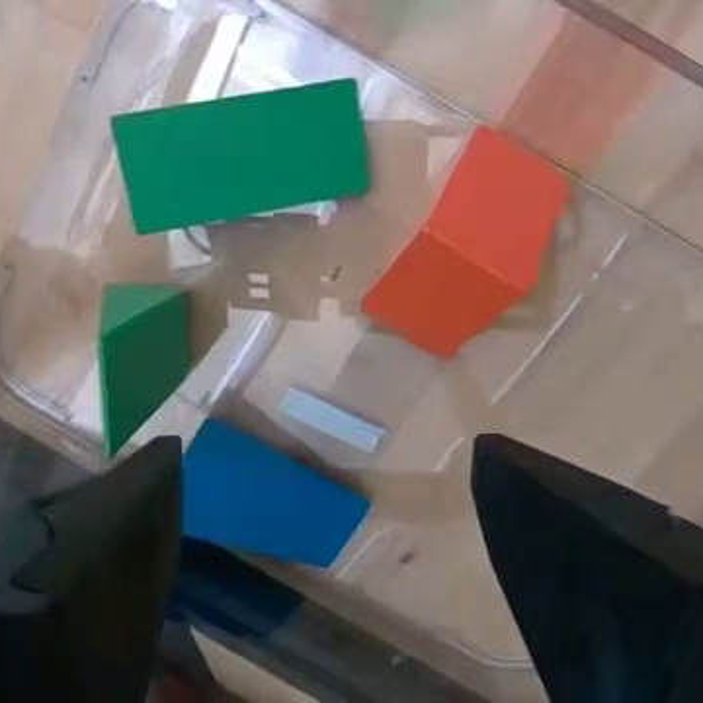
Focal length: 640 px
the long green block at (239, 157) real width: 3.0 cm
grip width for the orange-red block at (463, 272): 3.0 cm
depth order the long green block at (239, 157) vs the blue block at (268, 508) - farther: The blue block
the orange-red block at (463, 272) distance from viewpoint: 15.6 cm
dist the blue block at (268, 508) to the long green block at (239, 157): 11.3 cm
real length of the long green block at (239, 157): 6.6 cm
